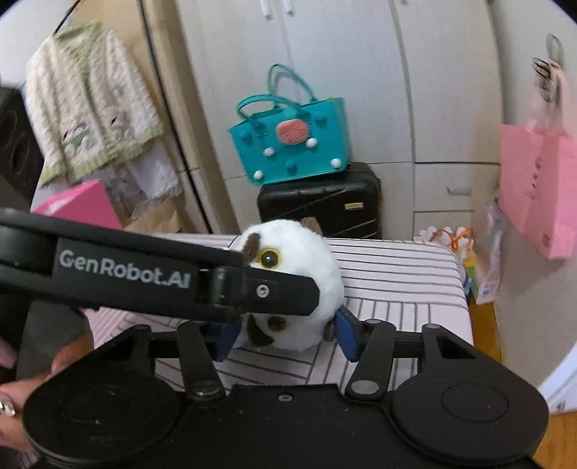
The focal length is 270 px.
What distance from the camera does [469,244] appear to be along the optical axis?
79.0 cm

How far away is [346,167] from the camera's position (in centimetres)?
70.2

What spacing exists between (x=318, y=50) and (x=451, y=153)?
1.791 ft

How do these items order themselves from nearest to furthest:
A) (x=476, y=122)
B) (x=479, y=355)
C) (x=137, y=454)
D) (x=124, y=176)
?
(x=137, y=454)
(x=479, y=355)
(x=476, y=122)
(x=124, y=176)

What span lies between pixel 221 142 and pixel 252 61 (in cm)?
31.9

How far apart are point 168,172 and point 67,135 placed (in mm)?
529

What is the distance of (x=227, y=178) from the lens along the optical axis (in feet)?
3.265

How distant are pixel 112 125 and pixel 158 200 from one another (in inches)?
16.38

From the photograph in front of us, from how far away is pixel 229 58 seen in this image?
0.722 m

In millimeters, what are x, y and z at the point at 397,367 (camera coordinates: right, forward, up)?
(65, 134, -67)

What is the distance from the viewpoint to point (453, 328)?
14.8cm

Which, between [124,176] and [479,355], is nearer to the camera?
[479,355]

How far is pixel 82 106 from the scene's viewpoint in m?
0.663

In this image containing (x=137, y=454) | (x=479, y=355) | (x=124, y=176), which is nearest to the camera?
(x=137, y=454)

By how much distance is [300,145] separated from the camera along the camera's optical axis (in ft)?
2.258

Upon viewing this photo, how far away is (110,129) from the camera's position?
2.628 ft

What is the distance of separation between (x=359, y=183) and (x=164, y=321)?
618mm

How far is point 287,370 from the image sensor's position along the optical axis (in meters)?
0.152

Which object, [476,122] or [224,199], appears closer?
[476,122]

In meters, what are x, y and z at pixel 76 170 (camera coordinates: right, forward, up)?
(-0.745, 0.716, 0.286)

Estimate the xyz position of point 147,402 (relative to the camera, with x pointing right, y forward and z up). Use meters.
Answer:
(-0.030, 0.047, -0.034)

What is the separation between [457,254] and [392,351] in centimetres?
93.5

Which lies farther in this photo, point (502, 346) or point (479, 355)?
point (502, 346)
